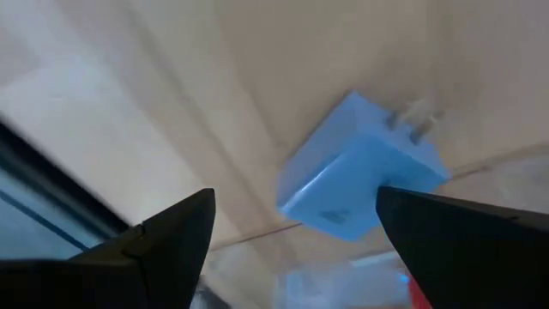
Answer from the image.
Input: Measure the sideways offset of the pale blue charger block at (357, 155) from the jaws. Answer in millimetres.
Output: right by 20 millimetres
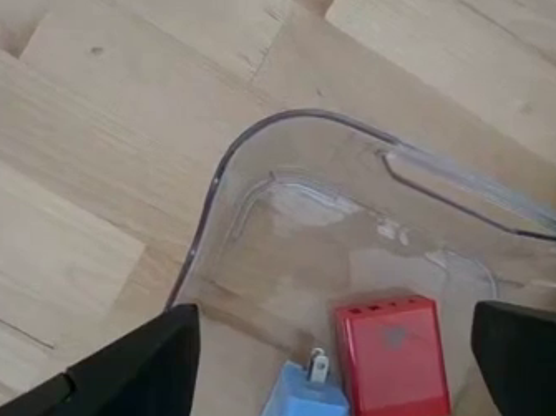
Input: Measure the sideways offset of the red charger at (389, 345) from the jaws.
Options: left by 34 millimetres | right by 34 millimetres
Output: right by 34 millimetres
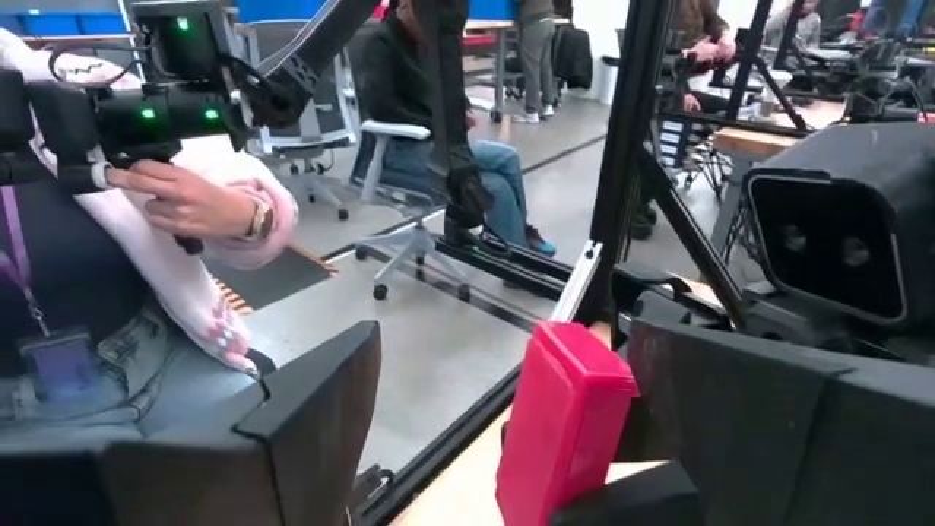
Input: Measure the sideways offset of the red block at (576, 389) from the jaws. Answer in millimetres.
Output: right by 15 millimetres
